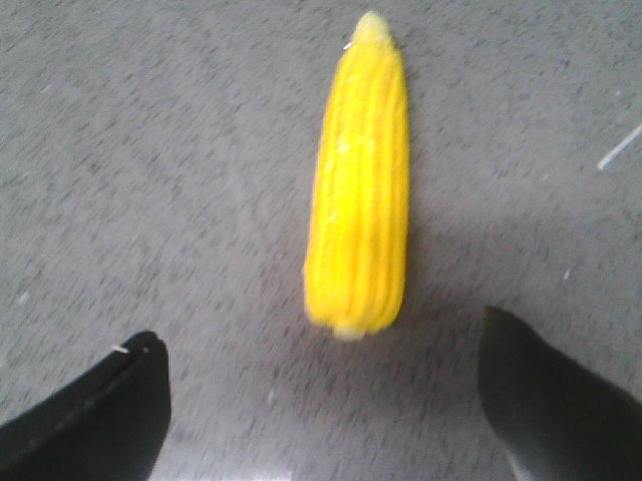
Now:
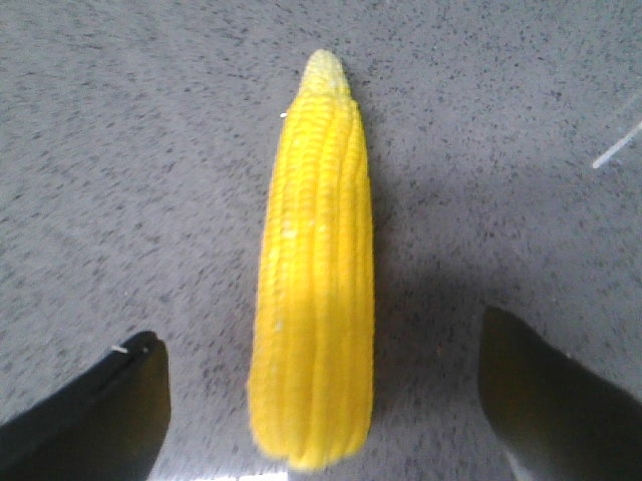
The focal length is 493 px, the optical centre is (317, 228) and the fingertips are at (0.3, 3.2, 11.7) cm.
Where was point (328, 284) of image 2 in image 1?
[372, 189]
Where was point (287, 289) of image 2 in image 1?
[339, 190]
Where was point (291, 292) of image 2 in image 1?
[342, 192]
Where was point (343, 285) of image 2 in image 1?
[384, 190]
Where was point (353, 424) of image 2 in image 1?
[388, 293]
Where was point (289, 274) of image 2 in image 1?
[341, 179]
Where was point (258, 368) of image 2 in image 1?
[314, 251]
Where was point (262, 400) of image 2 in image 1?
[318, 272]
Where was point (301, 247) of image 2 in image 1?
[351, 159]
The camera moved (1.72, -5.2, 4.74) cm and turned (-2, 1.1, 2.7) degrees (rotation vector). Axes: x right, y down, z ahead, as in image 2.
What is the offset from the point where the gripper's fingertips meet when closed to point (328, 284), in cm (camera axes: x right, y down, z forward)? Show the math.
Match in image 1: (372, 189)
Lens distortion: small
Without the rotation = (372, 189) rotated by (2, -1.1, -2.7) degrees = (360, 169)
Shift in y = 169 - 284 = -115 px
Pixels from centre = 169 - 228 = -59 px
Depth = (focal length * move down - pixels from centre * move ahead) / shift = (493 * (-5.2) - (-59) * 4.74) / (-115) = (-2563.6 - (-279.66)) / (-115) = -2283.94 / (-115) = 19.9 cm
Right of the camera = (x - centre x) * depth / focal length = (328 - 317) * 19.9 / 493 = 0.4 cm
Down from the camera = (y - centre y) * depth / focal length = (284 - 228) * 19.9 / 493 = 2.3 cm
From the fingertips = (right, down, depth) - fingertips = (0.4, 2.3, 19.9) - (0.3, 3.2, 11.7) = (0.1, -0.9, 8.2) cm
Would closing now pinch that exact spot? no
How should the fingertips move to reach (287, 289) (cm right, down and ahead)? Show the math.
Match in image 1: (339, 190)
Lens distortion: small
Without the rotation = (339, 190) rotated by (2, -1.1, -2.7) degrees = (327, 172)
Shift in y = 172 - 289 = -117 px
Pixels from centre = 172 - 228 = -56 px
Depth = (focal length * move down - pixels from centre * move ahead) / shift = (493 * (-5.2) - (-56) * 4.74) / (-117) = (-2563.6 - (-265.44)) / (-117) = -2298.16 / (-117) = 19.6 cm
Right of the camera = (x - centre x) * depth / focal length = (287 - 317) * 19.6 / 493 = -1.2 cm
Down from the camera = (y - centre y) * depth / focal length = (289 - 228) * 19.6 / 493 = 2.4 cm
From the fingertips = (right, down, depth) - fingertips = (-1.2, 2.4, 19.6) - (0.3, 3.2, 11.7) = (-1.5, -0.8, 7.9) cm
Would closing now pinch that exact spot? no
